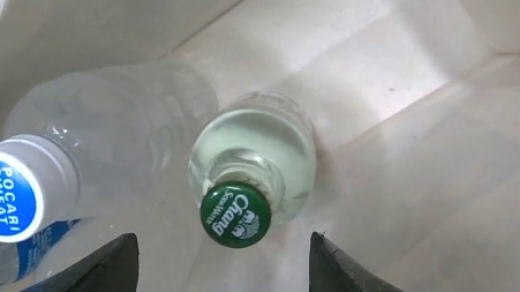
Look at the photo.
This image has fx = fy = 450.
### Scanning the camera image from right to left, does the blue-and-white cap located at x=16, y=187 show up earlier than the gripper? Return JSON.
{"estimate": "no"}

### If the gripper must avoid moving toward the blue-and-white cap located at x=16, y=187, should it shift left or right in the camera image? Return JSON.
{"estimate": "right"}

